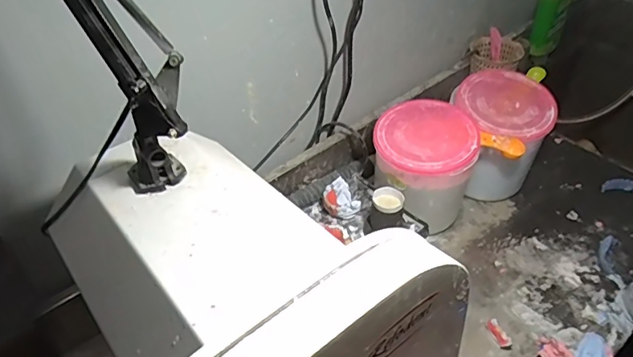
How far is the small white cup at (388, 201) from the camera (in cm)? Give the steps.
Edges: (371, 199), (404, 199)
Physical size: about 4.5 cm
Apparent size = 404 - 371 = 33 px
Focal length: about 490 px
Depth = focal length * physical size / apparent size = 490 * 4.5 / 33 = 66.8 cm
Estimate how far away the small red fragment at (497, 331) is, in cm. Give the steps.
Edges: (489, 320), (509, 347)
Physical size: about 4.7 cm
Apparent size = sqrt((509 - 489)^2 + (347 - 320)^2) = 34 px
Depth = focal length * physical size / apparent size = 490 * 4.7 / 34 = 67.7 cm
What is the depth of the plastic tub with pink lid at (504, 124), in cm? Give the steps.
Edges: (497, 69), (497, 201)
Physical size: about 22.6 cm
Apparent size = 201 - 69 = 132 px
Depth = focal length * physical size / apparent size = 490 * 22.6 / 132 = 83.9 cm
